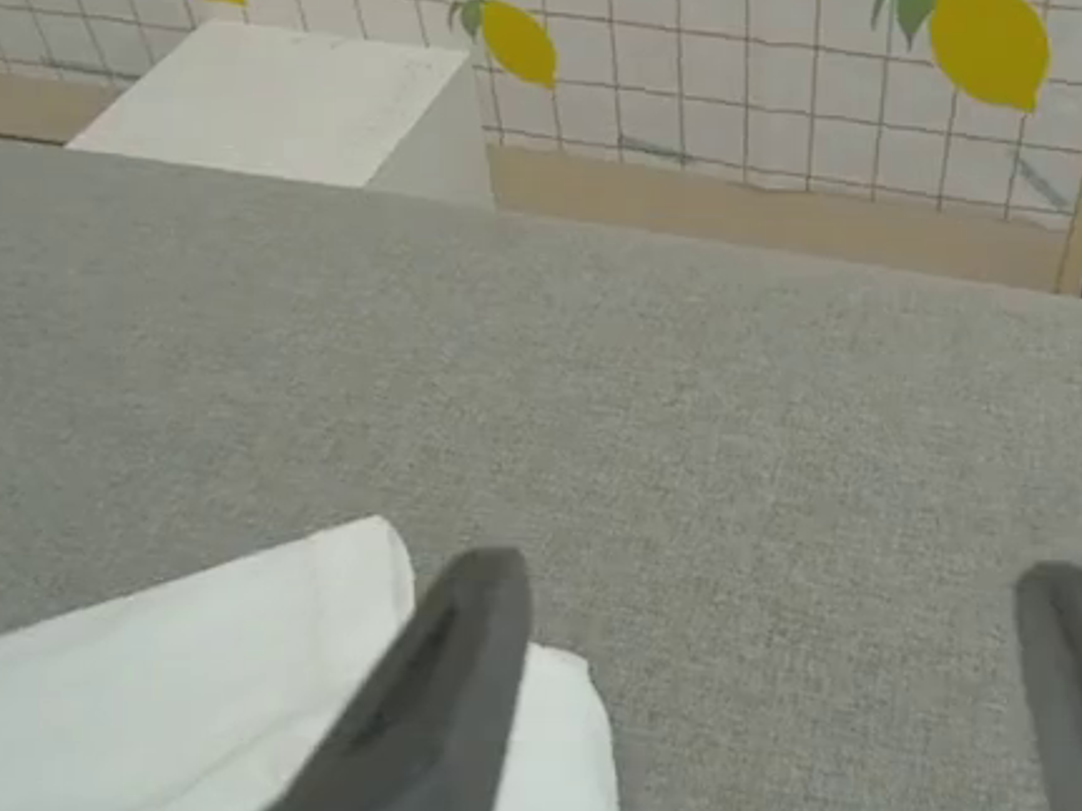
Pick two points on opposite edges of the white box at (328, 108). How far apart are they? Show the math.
Physical size ≈ 25.1 cm
Edge pixels: (135, 81), (483, 130)
Apparent size = √((483 − 135)² + (130 − 81)²) = 351 px
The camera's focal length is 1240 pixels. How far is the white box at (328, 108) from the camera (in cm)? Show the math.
Distance from the camera = focal length × physical size / apparent size = 1240 × 25.1 / 351 = 88.7 cm
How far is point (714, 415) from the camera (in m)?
0.34
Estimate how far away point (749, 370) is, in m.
0.35
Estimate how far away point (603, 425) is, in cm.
33.2
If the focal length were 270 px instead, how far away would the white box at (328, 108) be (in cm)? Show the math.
Distance from the camera = focal length × physical size / apparent size = 270 × 25.1 / 351 = 19.3 cm
